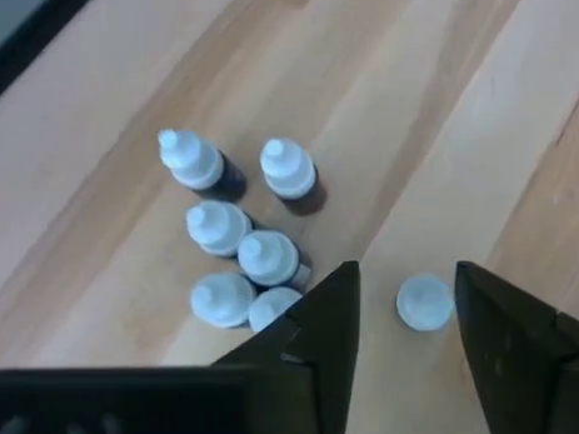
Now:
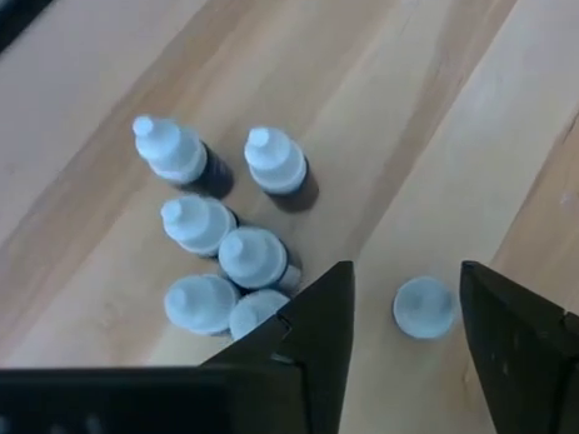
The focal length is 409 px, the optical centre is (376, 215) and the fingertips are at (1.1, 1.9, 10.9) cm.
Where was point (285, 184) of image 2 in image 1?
[297, 190]
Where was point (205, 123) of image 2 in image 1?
[219, 132]
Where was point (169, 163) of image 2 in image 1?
[191, 171]
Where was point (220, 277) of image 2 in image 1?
[239, 275]
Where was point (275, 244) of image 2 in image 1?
[288, 245]
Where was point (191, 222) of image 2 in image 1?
[213, 226]
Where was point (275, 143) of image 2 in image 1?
[288, 153]
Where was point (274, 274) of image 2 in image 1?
[287, 272]
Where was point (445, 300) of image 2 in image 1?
[444, 295]
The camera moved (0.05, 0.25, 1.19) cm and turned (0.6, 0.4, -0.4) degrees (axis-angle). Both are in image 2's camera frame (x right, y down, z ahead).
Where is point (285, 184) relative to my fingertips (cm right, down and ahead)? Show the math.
In image 1: (297, 190)
Lens distortion: small
With the camera's turn undone = (297, 190) rotated by (-0.6, -0.4, 0.4) degrees = (294, 194)
Parallax in y = 194 − 184 = 10 px
Pixels from centre = 194 − 215 = -21 px
Depth = (focal length × move down − pixels from centre × move ahead) ÷ parallax = (409 × 0.25 − (-21) × 1.19) ÷ 10 = (102.25 − (-24.99)) ÷ 10 = 127.24 ÷ 10 = 12.7 cm
Right of the camera = (x − centre x) × depth ÷ focal length = (285 − 376) × 12.7 ÷ 409 = -2.8 cm
Down from the camera = (y − centre y) × depth ÷ focal length = (184 − 215) × 12.7 ÷ 409 = -1.0 cm
Offset = (right, down, depth) − fingertips = (-2.8, -1.0, 12.7) − (1.1, 1.9, 10.9) = (-3.9, -2.9, 1.8) cm
Between the fingers? no
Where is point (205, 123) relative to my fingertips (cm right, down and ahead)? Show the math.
In image 1: (219, 132)
Lens distortion: small
With the camera's turn undone = (219, 132) rotated by (-0.6, -0.4, 0.4) degrees = (217, 135)
Parallax in x = 217 − 205 = 12 px
Pixels from centre = 217 − 376 = -159 px
Depth = (focal length × move right − pixels from centre × move ahead) ÷ parallax = (409 × 0.05 − (-159) × 1.19) ÷ 12 = (20.45 − (-189.21)) ÷ 12 = 209.66 ÷ 12 = 17.5 cm
Right of the camera = (x − centre x) × depth ÷ focal length = (205 − 376) × 17.5 ÷ 409 = -7.3 cm
Down from the camera = (y − centre y) × depth ÷ focal length = (123 − 215) × 17.5 ÷ 409 = -3.9 cm
Offset = (right, down, depth) − fingertips = (-7.3, -3.9, 17.5) − (1.1, 1.9, 10.9) = (-8.4, -5.8, 6.6) cm
Between the fingers? no
